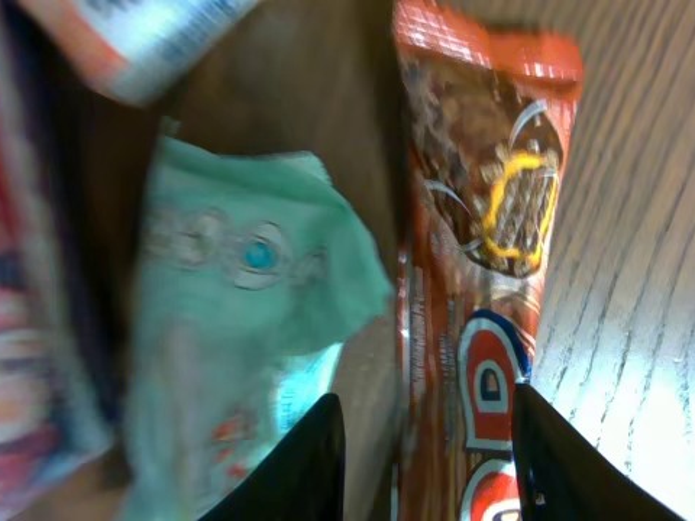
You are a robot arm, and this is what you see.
What distance separates the packet at (264, 281) from the camera?
(A) 0.190 m (B) 0.096 m
B
How big a vertical shift, in the gripper's frame, aims the gripper at the packet at (264, 281)?
(A) up: 0.027 m (B) down: 0.027 m
A
How far must I translate sideways so my jaws align with the packet at (264, 281)?
(A) right: 0.031 m (B) left: 0.031 m
B
